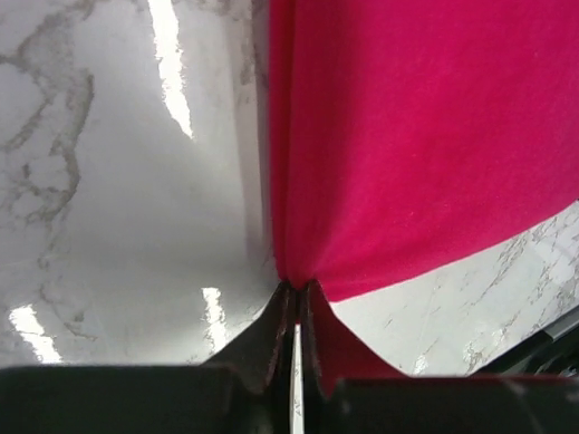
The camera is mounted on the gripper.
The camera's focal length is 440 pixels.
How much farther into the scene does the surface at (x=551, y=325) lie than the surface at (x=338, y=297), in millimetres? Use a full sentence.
How much farther the surface at (x=551, y=325) is than the surface at (x=338, y=297) from the camera: 205 mm.

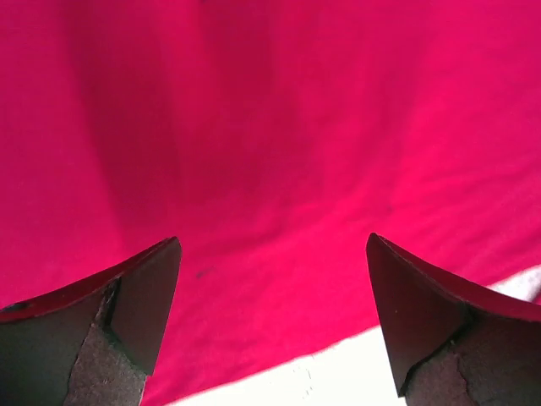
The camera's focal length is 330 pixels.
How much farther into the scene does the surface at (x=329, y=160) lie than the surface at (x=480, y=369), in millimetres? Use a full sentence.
How much farther the surface at (x=329, y=160) is than the surface at (x=480, y=369) from the camera: 105 mm.

